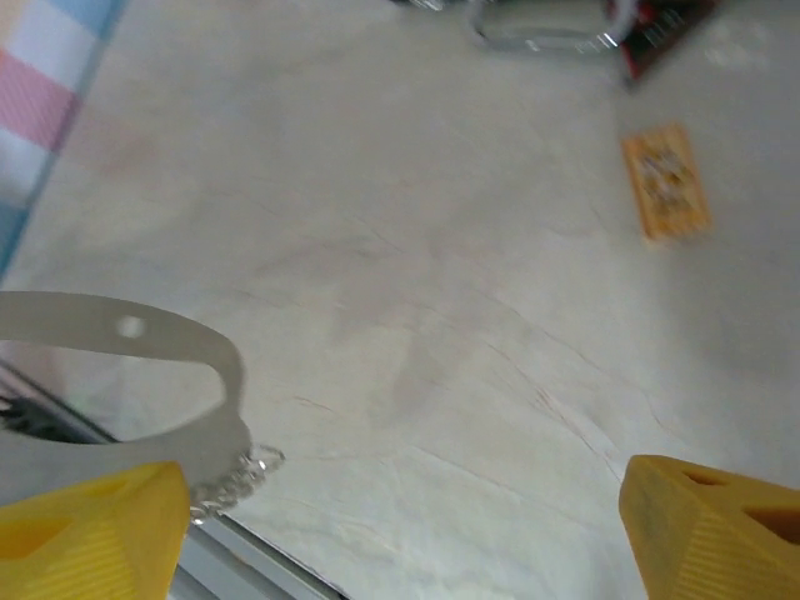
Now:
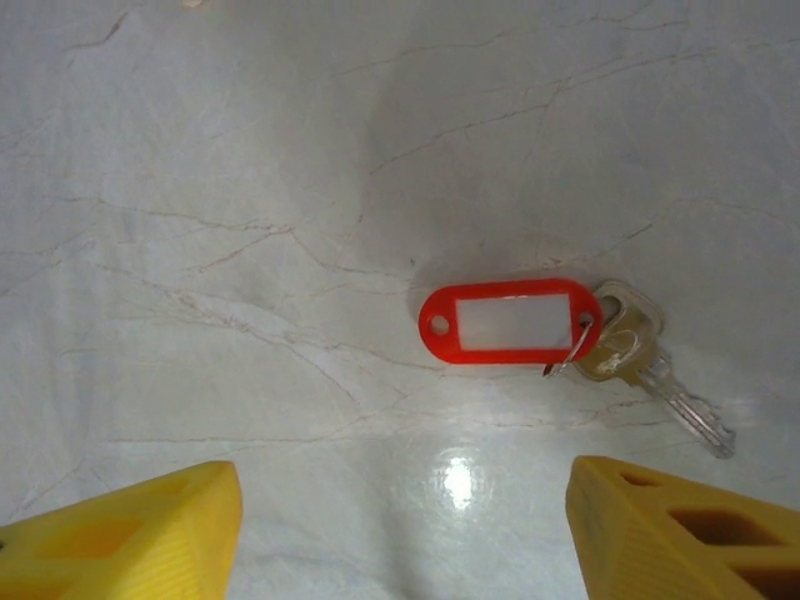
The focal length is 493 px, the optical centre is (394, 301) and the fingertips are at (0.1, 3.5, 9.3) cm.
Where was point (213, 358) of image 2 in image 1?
[542, 439]
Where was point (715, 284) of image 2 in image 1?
out of view
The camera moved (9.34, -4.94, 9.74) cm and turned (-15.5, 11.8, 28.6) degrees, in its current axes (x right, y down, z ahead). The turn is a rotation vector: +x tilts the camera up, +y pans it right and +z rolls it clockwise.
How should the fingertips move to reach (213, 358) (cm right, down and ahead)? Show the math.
Match in image 1: (542, 439)
Lens distortion: small
Without the rotation = (542, 439) rotated by (15.5, -11.8, -28.6) degrees = (451, 247)
Shift in x = 451 − 213 = 238 px
Pixels from centre = 451 − 394 = 57 px
Depth = (focal length × move right − pixels from centre × move ahead) / shift = (493 × 9.34 − 57 × 9.74) / 238 = (4604.62 − 555.18) / 238 = 4049.44 / 238 = 17.0 cm
Right of the camera = (x − centre x) × depth / focal length = (213 − 394) × 17.0 / 493 = -6.2 cm
Down from the camera = (y − centre y) × depth / focal length = (358 − 301) × 17.0 / 493 = 2.0 cm
Offset = (right, down, depth) − fingertips = (-6.2, 2.0, 17.0) − (0.1, 3.5, 9.3) = (-6.3, -1.5, 7.7) cm
Between the fingers? no
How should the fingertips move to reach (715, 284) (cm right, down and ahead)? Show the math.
Match in image 1: out of view, so can't triangulate
Estimated depth ≈ 11.8 cm
Right of the camera = (x − centre x) × depth / focal length = (715 − 394) × 11.8 / 493 = 7.7 cm
Down from the camera = (y − centre y) × depth / focal length = (284 − 301) × 11.8 / 493 = -0.4 cm
Offset = (right, down, depth) − fingertips = (7.7, -0.4, 11.8) − (0.1, 3.5, 9.3) = (7.6, -3.9, 2.5) cm
Between the fingers? no
